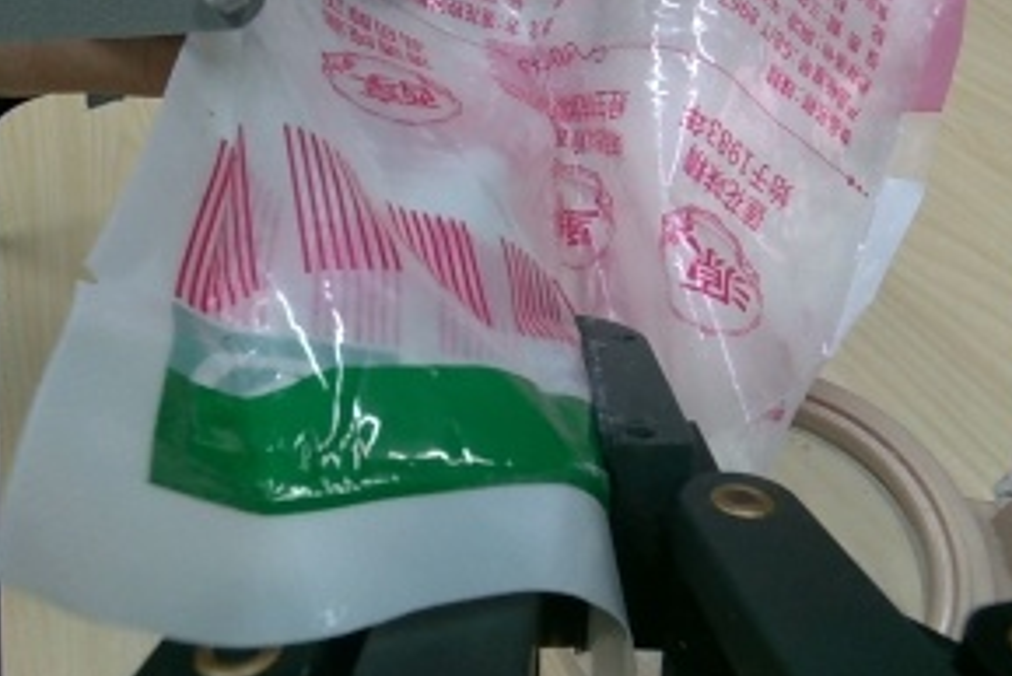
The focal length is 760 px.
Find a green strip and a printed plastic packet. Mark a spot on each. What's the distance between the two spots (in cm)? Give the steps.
Green strip: at (372, 432), depth: about 7.4 cm
Printed plastic packet: at (330, 278), depth: about 8.0 cm
Gap across the image: about 1.6 cm
Depth gap = 8.0 - 7.4 = 0.6 cm
Straight-line distance = sqrt(gap across the image^2 + depth gap^2) = sqrt(1.6^2 + 0.6^2) = 1.7 cm
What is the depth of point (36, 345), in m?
0.32
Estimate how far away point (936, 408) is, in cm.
25.2
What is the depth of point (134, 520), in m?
0.06
